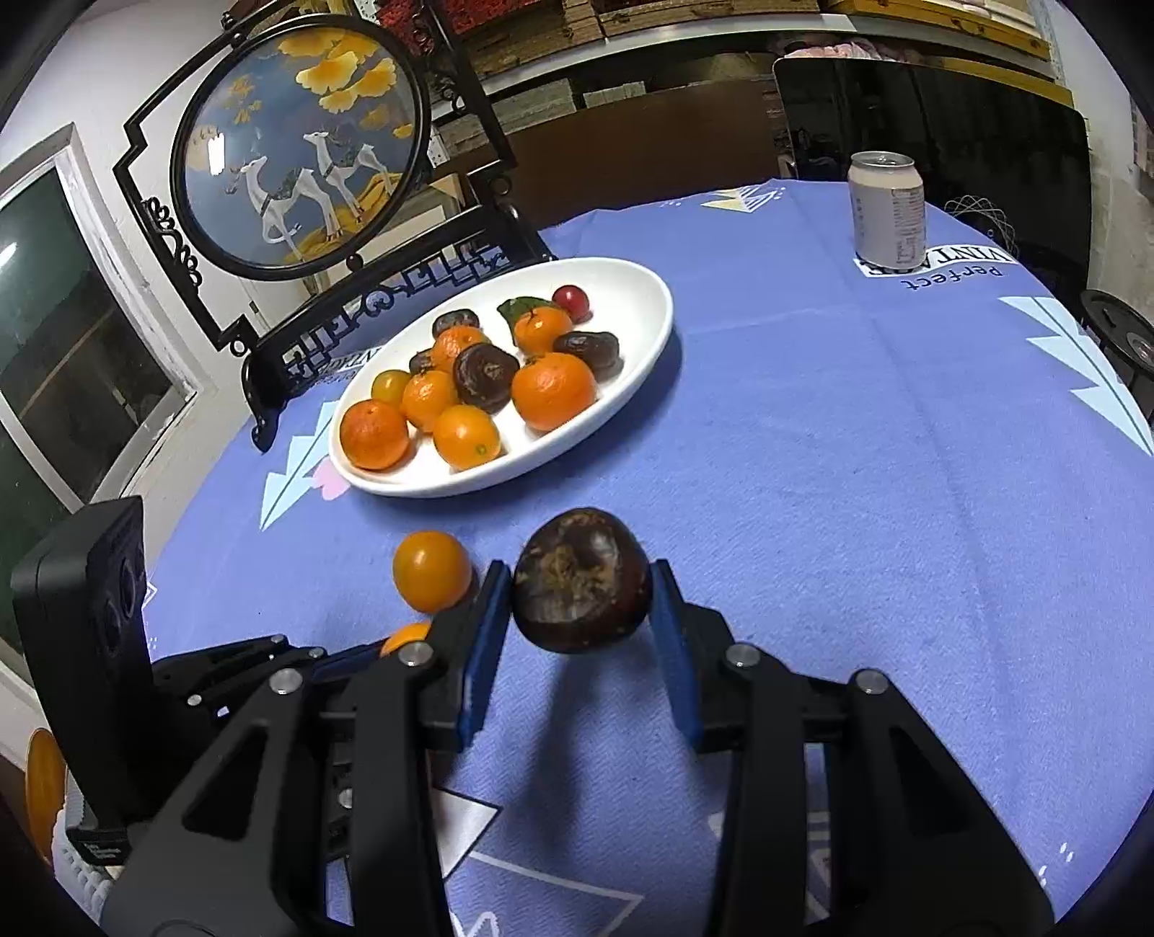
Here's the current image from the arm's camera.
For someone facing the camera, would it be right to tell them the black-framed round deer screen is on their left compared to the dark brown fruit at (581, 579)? no
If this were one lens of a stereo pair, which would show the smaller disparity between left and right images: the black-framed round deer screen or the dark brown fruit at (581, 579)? the black-framed round deer screen
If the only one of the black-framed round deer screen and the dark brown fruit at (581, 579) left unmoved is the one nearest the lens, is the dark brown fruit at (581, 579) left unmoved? yes
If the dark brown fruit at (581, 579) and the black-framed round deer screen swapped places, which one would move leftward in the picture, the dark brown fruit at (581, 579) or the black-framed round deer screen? the dark brown fruit
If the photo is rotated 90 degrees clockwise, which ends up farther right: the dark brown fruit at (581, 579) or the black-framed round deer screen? the black-framed round deer screen
